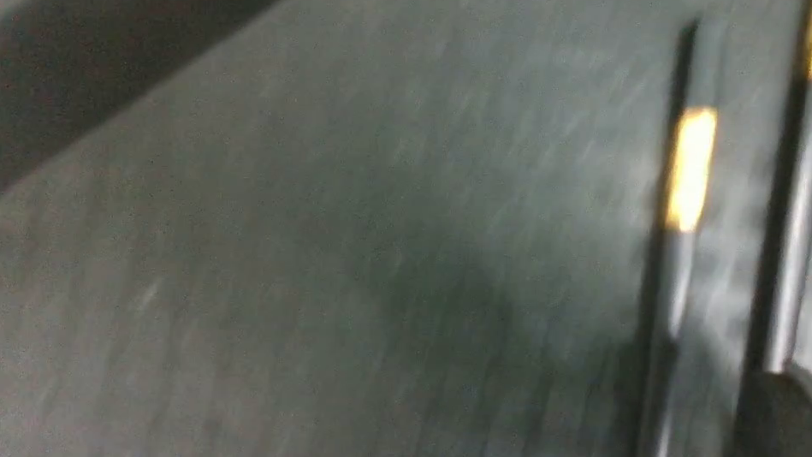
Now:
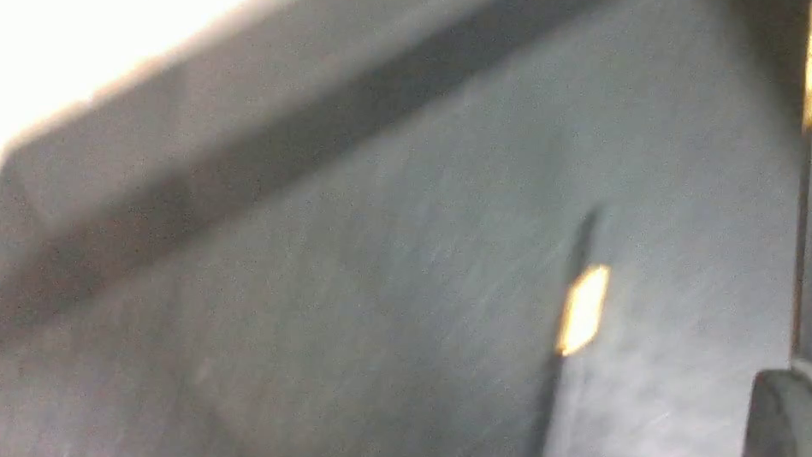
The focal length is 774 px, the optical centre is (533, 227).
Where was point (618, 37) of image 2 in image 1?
out of view
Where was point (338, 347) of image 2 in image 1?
[338, 245]
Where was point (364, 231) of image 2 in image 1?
[357, 71]
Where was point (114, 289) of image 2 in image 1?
[6, 184]
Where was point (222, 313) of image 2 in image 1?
[164, 208]
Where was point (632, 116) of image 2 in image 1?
out of view
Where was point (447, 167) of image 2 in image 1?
out of view
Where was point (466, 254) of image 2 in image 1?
[513, 95]
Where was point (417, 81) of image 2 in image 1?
out of view
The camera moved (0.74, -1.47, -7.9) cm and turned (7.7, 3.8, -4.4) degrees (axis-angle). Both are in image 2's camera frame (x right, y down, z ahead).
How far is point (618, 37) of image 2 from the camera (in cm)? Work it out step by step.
In image 1: out of view, so can't triangulate
Depth ≈ 25.8 cm
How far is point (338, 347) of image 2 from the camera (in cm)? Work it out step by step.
In image 1: (338, 245)
Lens distortion: small
Without the rotation = (338, 245) rotated by (-7.7, -3.8, 4.4) degrees = (275, 334)
Disparity in x = 275 - 338 = -63 px
Pixels from centre = 275 - 533 = -258 px
Depth = (focal length * move right - pixels from centre * move ahead) / disparity = (774 * 0.74 - (-258) * (-7.9)) / (-63) = (572.76 - 2038.2) / (-63) = -1465.44 / (-63) = 23.3 cm
